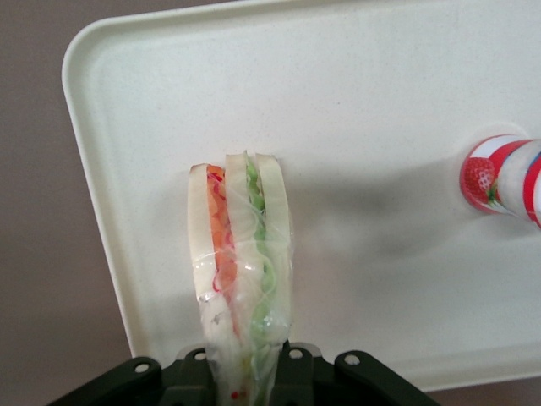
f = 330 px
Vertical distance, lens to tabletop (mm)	210
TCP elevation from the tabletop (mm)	59
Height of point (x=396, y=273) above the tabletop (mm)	0
